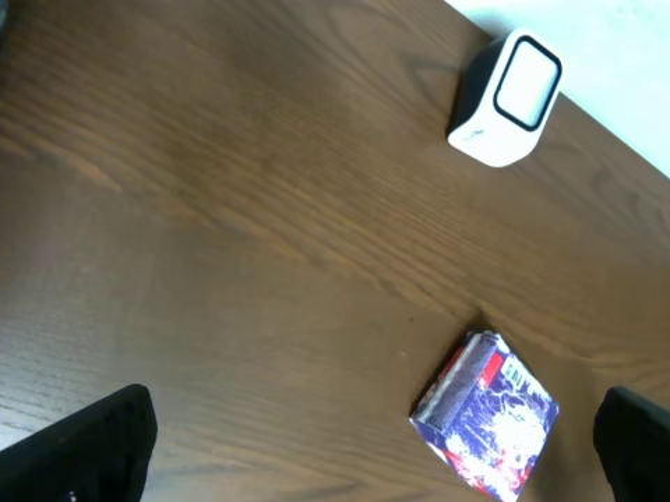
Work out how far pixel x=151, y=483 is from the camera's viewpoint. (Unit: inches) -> Roughly 14.1 inches.
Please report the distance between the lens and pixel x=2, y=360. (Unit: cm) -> Roughly 32.5 centimeters.
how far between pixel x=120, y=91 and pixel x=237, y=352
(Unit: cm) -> Roughly 23.0 centimeters.
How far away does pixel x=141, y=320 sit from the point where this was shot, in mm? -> Roughly 363 millimeters.
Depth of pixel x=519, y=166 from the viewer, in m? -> Roughly 0.558 meters.
